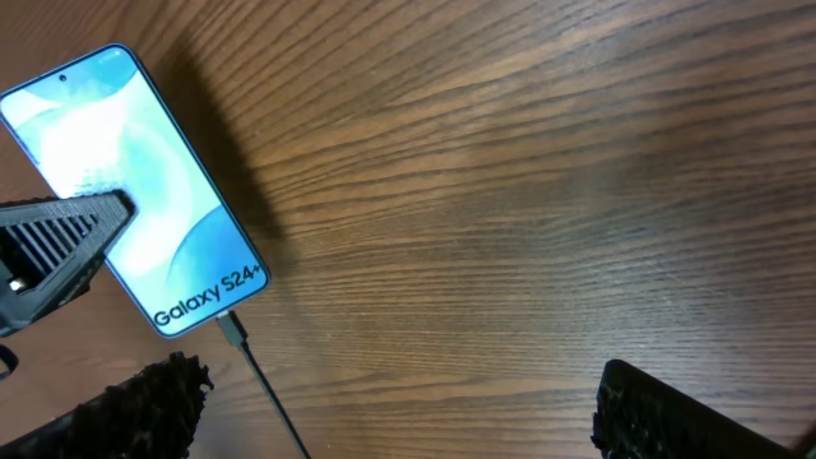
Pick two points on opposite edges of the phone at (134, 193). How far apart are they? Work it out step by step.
Physical size ~ 16.0 cm
Edges: (57, 67), (210, 318)
Size in pixels = sqrt((210 - 57)**2 + (318 - 67)**2) = 294 px
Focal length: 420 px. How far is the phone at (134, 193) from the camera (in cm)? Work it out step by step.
Distance from the camera = focal length * physical size / size in pixels = 420 * 16.0 / 294 = 22.9 cm
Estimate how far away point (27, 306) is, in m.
0.219
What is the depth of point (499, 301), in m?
0.218
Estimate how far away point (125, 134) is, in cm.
23.1
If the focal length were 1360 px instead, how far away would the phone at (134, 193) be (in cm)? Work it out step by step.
Distance from the camera = focal length * physical size / size in pixels = 1360 * 16.0 / 294 = 74.0 cm
